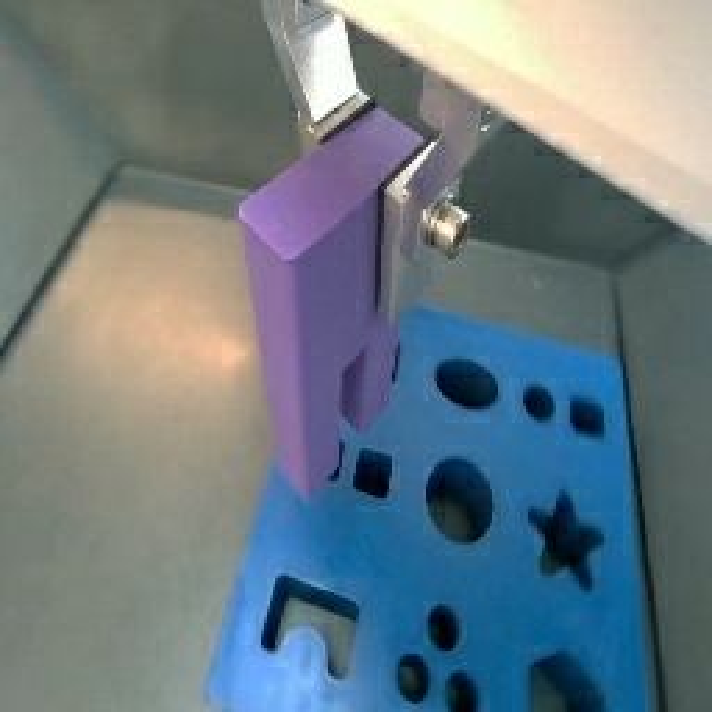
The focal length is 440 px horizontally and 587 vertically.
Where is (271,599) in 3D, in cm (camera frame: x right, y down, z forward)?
(-4.5, 10.6, 25.1)

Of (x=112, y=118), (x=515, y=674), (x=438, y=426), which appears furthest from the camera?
(x=112, y=118)

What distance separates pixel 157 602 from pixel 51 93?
1.307 feet

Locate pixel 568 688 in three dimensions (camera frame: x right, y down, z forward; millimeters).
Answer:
(128, 145, 249)

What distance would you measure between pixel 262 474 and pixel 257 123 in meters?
0.257

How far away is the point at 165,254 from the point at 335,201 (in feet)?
1.205

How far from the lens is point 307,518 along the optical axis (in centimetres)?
27.1

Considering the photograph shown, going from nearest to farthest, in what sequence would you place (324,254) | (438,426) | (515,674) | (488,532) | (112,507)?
(324,254)
(515,674)
(488,532)
(438,426)
(112,507)

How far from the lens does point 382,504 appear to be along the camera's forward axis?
0.274 meters

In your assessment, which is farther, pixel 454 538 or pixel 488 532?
pixel 454 538

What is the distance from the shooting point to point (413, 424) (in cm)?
29.8

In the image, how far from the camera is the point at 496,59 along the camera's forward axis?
0.225ft

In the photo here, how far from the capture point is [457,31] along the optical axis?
71mm

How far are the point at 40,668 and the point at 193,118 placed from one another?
1.211 ft

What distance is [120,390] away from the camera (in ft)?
1.200

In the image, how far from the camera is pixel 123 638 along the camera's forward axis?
0.286 metres

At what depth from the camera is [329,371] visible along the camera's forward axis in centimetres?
14.3

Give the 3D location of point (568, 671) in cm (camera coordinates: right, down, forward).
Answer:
(12.5, 13.5, 24.4)

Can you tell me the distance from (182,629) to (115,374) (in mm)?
176

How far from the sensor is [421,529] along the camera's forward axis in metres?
0.267

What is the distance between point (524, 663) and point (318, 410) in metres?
0.178

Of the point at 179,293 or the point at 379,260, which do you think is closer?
the point at 379,260

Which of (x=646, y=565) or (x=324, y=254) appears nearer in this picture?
(x=324, y=254)
